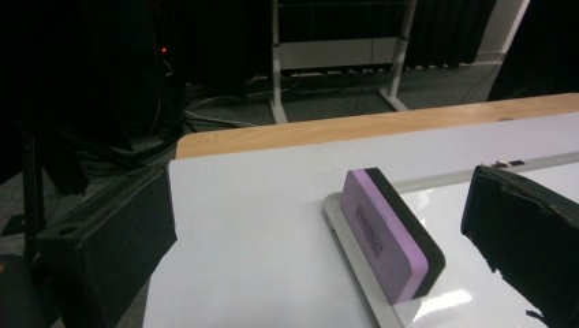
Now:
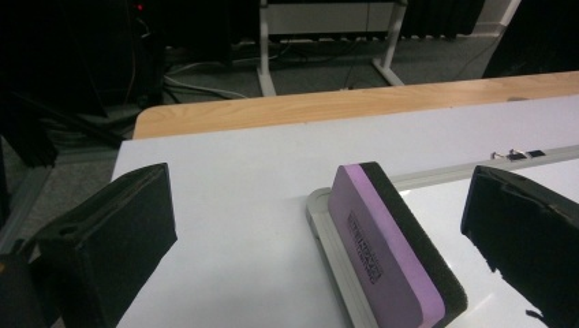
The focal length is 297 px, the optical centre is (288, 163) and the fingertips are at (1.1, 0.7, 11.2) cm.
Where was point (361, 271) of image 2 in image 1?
[368, 251]
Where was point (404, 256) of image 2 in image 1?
[398, 230]
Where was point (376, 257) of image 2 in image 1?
[378, 235]
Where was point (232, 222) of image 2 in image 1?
[262, 221]
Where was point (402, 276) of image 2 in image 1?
[396, 243]
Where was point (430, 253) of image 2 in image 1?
[418, 229]
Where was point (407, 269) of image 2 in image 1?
[400, 238]
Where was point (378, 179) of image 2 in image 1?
[379, 180]
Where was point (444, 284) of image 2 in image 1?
[427, 249]
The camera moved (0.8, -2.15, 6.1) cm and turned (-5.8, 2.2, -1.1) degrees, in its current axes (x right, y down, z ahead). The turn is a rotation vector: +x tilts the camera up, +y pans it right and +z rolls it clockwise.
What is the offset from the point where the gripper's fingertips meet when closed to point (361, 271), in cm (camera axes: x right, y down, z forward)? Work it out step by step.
In image 1: (368, 251)
Lens distortion: small
Without the rotation = (368, 251) rotated by (5.8, -2.2, 1.1) degrees = (353, 220)
Parallax in y = 220 - 271 = -51 px
Pixels from centre = 220 - 163 = 57 px
Depth = (focal length · move down - pixels from centre · move ahead) / parallax = (297 · (-2.15) - 57 · 6.1) / (-51) = (-638.55 - 347.7) / (-51) = -986.25 / (-51) = 19.3 cm
Right of the camera = (x - centre x) · depth / focal length = (361 - 288) · 19.3 / 297 = 4.7 cm
Down from the camera = (y - centre y) · depth / focal length = (271 - 163) · 19.3 / 297 = 7.0 cm
From the fingertips = (right, down, depth) - fingertips = (4.7, 7.0, 19.3) - (1.1, 0.7, 11.2) = (3.6, 6.3, 8.1) cm
Between the fingers? no
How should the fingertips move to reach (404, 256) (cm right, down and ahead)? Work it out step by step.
In image 1: (398, 230)
Lens distortion: small
Without the rotation = (398, 230) rotated by (5.8, -2.2, 1.1) degrees = (382, 200)
Parallax in y = 200 - 256 = -56 px
Pixels from centre = 200 - 163 = 37 px
Depth = (focal length · move down - pixels from centre · move ahead) / parallax = (297 · (-2.15) - 37 · 6.1) / (-56) = (-638.55 - 225.7) / (-56) = -864.25 / (-56) = 15.4 cm
Right of the camera = (x - centre x) · depth / focal length = (404 - 288) · 15.4 / 297 = 6.0 cm
Down from the camera = (y - centre y) · depth / focal length = (256 - 163) · 15.4 / 297 = 4.8 cm
From the fingertips = (right, down, depth) - fingertips = (6.0, 4.8, 15.4) - (1.1, 0.7, 11.2) = (4.9, 4.1, 4.2) cm
Between the fingers? no
